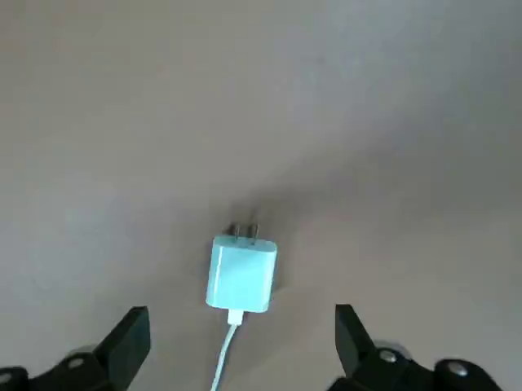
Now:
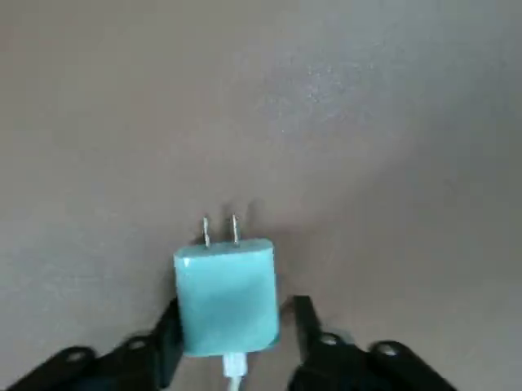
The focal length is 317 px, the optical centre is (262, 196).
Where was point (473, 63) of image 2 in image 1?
[425, 110]
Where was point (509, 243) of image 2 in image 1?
[447, 238]
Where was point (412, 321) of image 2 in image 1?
[375, 291]
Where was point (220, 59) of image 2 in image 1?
[241, 111]
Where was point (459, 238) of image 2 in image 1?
[411, 235]
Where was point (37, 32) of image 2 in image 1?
[115, 95]
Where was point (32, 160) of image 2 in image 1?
[114, 182]
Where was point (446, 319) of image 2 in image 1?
[400, 290]
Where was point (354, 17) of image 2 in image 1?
[337, 78]
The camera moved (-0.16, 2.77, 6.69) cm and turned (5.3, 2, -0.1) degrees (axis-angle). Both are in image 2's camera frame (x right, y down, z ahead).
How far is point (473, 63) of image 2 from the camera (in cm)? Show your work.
In image 1: (425, 110)
Lens distortion: small
Corrected for the turn = (425, 110) rotated by (-5.3, -2, 0.1) degrees = (408, 142)
Disparity in y = 142 − 63 = 79 px
Pixels from centre = 142 − 196 = -54 px
Depth = (focal length × move down − pixels from centre × move ahead) ÷ disparity = (317 × 2.77 − (-54) × 6.69) ÷ 79 = (878.09 − (-361.26)) ÷ 79 = 1239.35 ÷ 79 = 15.7 cm
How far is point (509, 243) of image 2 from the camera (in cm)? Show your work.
In image 1: (447, 238)
Lens distortion: small
Corrected for the turn = (447, 238) rotated by (-5.3, -2, 0.1) degrees = (435, 267)
Disparity in x = 435 − 509 = -74 px
Pixels from centre = 435 − 262 = 173 px
Depth = (focal length × move right − pixels from centre × move ahead) ÷ disparity = (317 × (-0.16) − 173 × 6.69) ÷ (-74) = (-50.72 − 1157.37) ÷ (-74) = -1208.09 ÷ (-74) = 16.3 cm
